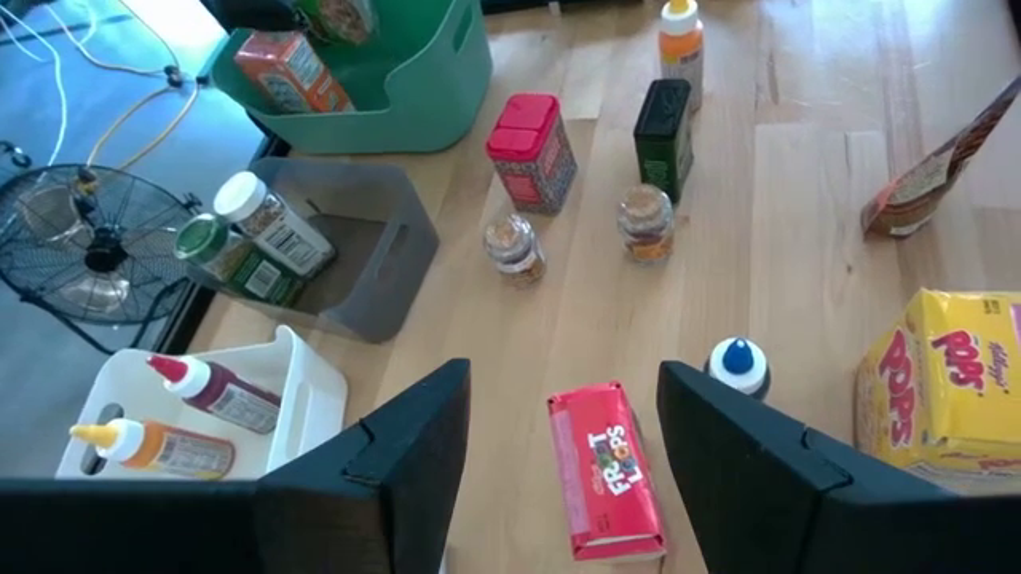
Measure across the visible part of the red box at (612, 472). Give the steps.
Real span ≈ 3.8 cm
Edge pixels: (562, 481), (647, 467)
Span in pixels = √((647 - 562)² + (481 - 467)²) = 86 px
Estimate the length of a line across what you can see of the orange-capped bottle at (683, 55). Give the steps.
Real span ≈ 3.3 cm
Edge pixels: (661, 55), (702, 55)
Span in pixels = 702 - 661 = 41 px
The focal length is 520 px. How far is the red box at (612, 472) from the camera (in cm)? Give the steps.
Depth = focal length · real span / span in pixels = 520 · 3.8 / 86 = 23.0 cm
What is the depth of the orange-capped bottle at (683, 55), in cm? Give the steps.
Depth = focal length · real span / span in pixels = 520 · 3.3 / 41 = 41.9 cm
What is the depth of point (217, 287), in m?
0.451
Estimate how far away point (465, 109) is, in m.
0.523
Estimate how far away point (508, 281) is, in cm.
44.0
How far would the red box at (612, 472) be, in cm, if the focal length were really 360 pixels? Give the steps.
Depth = focal length · real span / span in pixels = 360 · 3.8 / 86 = 15.9 cm
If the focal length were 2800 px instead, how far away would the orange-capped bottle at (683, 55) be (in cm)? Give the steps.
Depth = focal length · real span / span in pixels = 2800 · 3.3 / 41 = 225.4 cm
